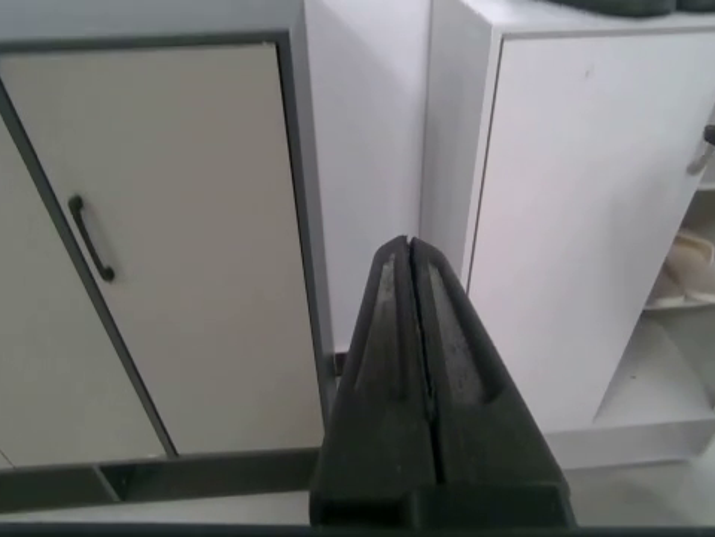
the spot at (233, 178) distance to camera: 49.4 centimetres
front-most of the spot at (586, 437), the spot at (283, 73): The spot at (283, 73)
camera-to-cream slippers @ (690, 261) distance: 76.5 centimetres
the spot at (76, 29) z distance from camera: 44.3 centimetres
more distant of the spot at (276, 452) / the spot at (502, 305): The spot at (276, 452)
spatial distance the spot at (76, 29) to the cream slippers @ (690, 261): 88.0 centimetres
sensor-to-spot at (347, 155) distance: 77.6 centimetres
